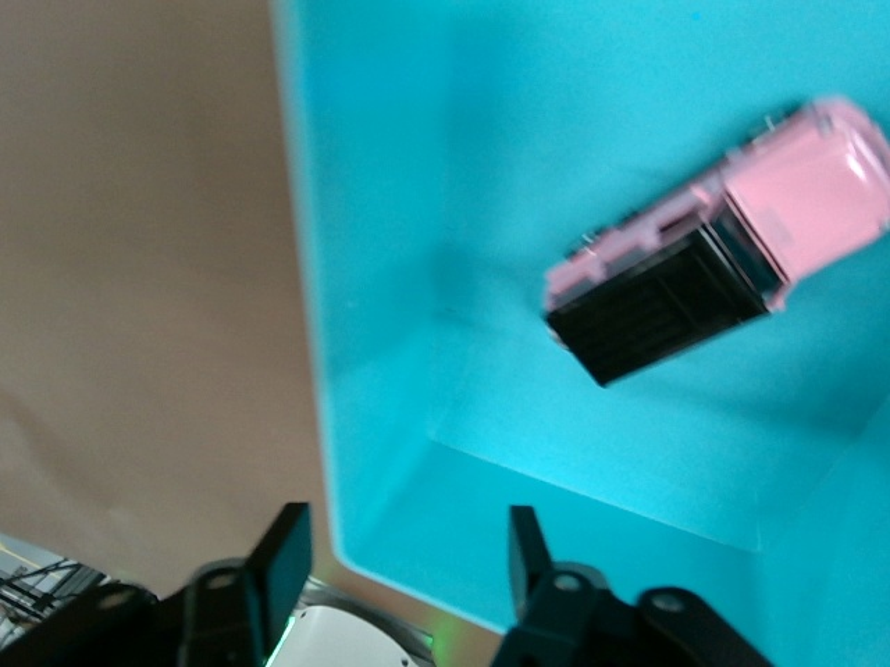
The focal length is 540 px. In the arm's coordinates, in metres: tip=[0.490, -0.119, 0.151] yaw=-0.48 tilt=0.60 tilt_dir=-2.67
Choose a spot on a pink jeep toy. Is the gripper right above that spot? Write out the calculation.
Pink jeep toy: at (722, 264)
Spot straight below the gripper: (532, 296)
Gap right in the image ≈ 0.076 m
Gap up in the image ≈ 0.054 m
Image right, in the arm's axes = (cos(yaw), sin(yaw)) = (cos(-0.48), sin(-0.48)) = (0.887, -0.462)
Image up, in the arm's axes = (-sin(yaw), cos(yaw)) = (0.462, 0.887)
Move = gap right * image right + gap up * image up = 0.076 * (0.887, -0.462) + 0.054 * (0.462, 0.887) = (0.092, 0.013) m
New position = tip + move = (0.490, -0.119) + (0.092, 0.013) = (0.582, -0.106) m
Length of the move = sqrt(0.092^2 + 0.013^2) = 0.093 m
Lined up (within 0.02 m)? 0.093 >= 0.02, so no
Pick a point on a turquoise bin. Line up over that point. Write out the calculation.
Turquoise bin: at (374, 418)
Spot straight below the gripper: (532, 296)
Gap right in the image ≈ -0.063 m
Gap up in the image ≈ -0.050 m
Image right, in the arm's axes = (cos(yaw), sin(yaw)) = (cos(-0.48), sin(-0.48)) = (0.887, -0.462)
Image up, in the arm's axes = (-sin(yaw), cos(yaw)) = (0.462, 0.887)
Move = gap right * image right + gap up * image up = -0.063 * (0.887, -0.462) + (-0.050) * (0.462, 0.887) = (-0.079, -0.015) m
New position = tip + move = (0.490, -0.119) + (-0.079, -0.015) = (0.411, -0.134) m
Length of the move = sqrt((-0.079)^2 + (-0.015)^2) = 0.080 m
Lined up before moving (within 0.02 m)? 0.080 >= 0.02, so no
